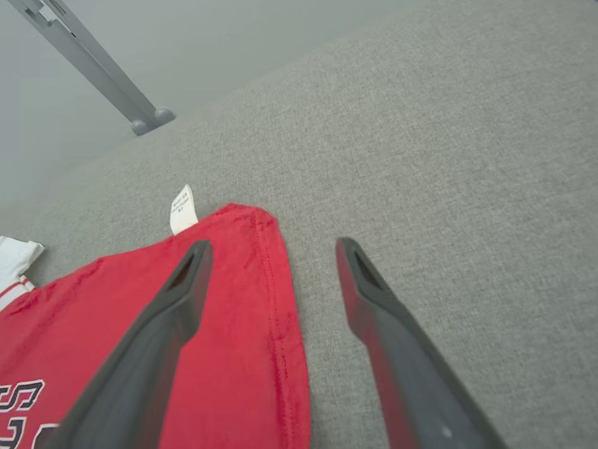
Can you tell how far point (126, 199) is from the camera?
About 312 mm
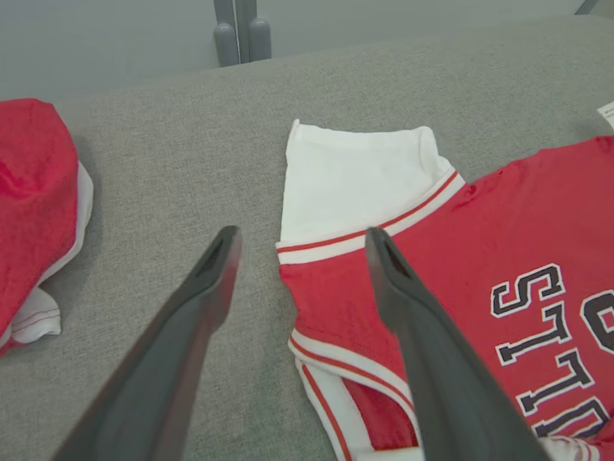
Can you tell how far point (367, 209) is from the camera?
About 244 mm
